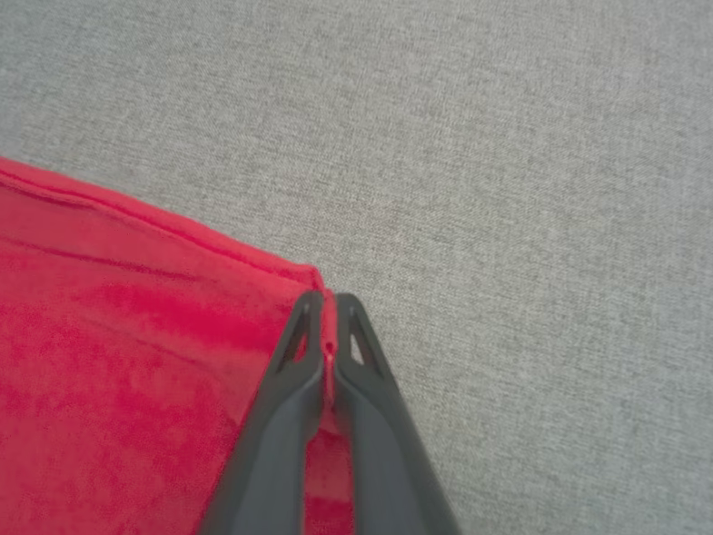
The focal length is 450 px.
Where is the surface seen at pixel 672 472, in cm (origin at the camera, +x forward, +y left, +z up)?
(15.1, -10.1, -6.6)

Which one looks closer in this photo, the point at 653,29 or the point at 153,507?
the point at 153,507

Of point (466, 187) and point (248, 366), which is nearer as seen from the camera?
point (248, 366)

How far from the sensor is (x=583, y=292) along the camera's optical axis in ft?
0.532

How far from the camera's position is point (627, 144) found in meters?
0.182

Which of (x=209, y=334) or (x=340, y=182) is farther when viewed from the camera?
(x=340, y=182)

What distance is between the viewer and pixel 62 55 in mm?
165

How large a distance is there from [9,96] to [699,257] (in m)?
0.266

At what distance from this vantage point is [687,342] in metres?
0.162

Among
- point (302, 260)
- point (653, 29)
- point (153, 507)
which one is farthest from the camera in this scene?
point (653, 29)

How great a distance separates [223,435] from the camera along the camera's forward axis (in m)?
0.128

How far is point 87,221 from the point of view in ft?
0.456

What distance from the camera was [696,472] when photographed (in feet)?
0.498

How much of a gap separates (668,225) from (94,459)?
0.210 meters

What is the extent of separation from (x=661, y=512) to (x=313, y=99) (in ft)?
0.599

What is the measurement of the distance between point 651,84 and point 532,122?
0.059 m

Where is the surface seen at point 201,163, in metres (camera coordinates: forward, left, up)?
(0.158, 0.057, 0.038)

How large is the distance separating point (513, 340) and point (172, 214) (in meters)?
0.120

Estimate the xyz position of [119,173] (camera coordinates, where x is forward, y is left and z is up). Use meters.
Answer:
(0.153, 0.086, 0.034)

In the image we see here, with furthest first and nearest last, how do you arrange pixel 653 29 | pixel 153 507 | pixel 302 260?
1. pixel 653 29
2. pixel 302 260
3. pixel 153 507

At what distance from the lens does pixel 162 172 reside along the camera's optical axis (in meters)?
0.155

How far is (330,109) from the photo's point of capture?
171 mm
